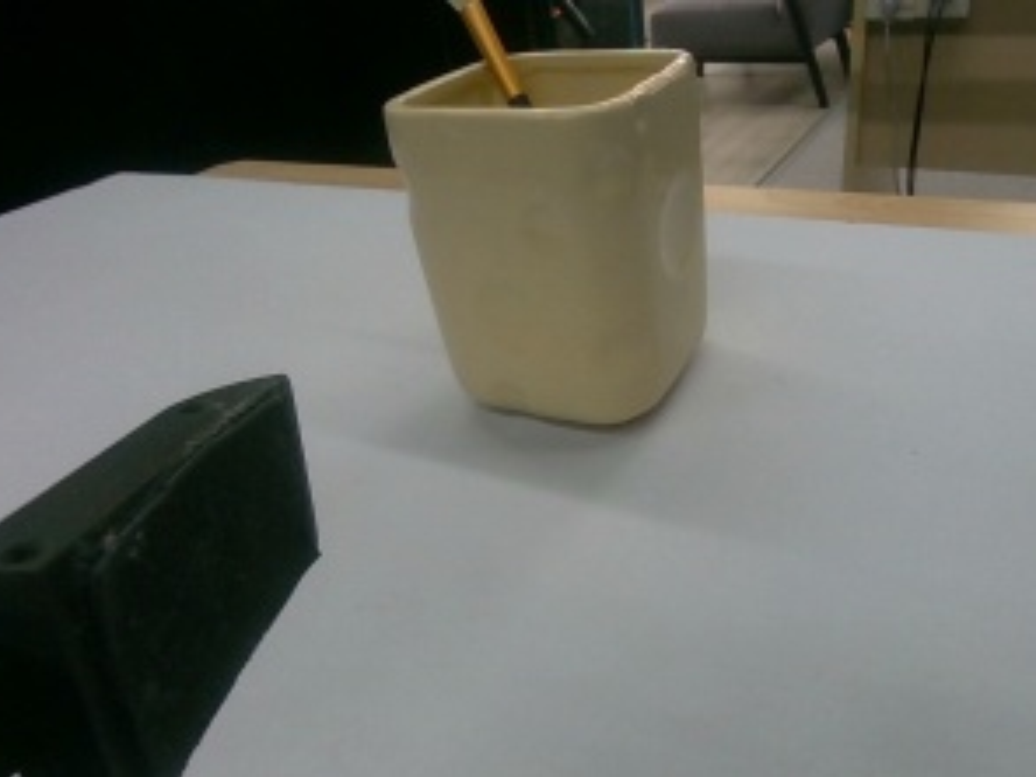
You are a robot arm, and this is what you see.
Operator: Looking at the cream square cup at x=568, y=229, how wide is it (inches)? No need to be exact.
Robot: 4 in
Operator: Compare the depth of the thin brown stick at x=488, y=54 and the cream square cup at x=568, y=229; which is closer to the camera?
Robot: The cream square cup
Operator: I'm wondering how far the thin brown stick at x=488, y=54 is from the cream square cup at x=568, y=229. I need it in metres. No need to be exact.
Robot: 0.09 m
